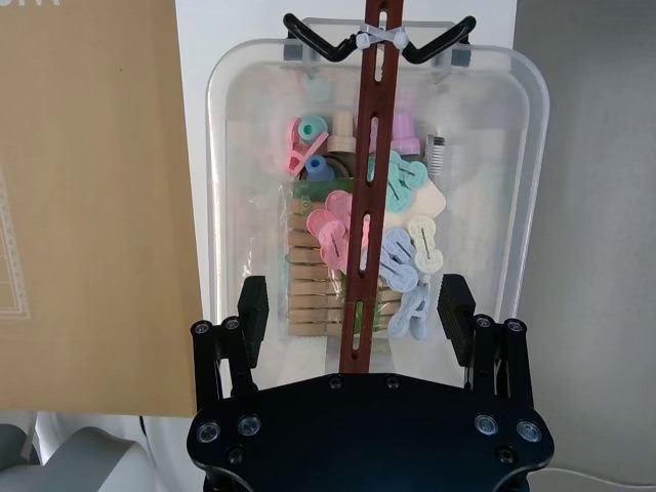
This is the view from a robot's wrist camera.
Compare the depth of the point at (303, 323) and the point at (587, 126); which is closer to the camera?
the point at (303, 323)
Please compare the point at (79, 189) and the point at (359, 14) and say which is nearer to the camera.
the point at (359, 14)
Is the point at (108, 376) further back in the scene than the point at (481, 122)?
yep
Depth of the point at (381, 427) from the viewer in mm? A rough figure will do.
108mm
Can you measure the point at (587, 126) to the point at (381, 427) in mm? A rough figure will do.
1142mm
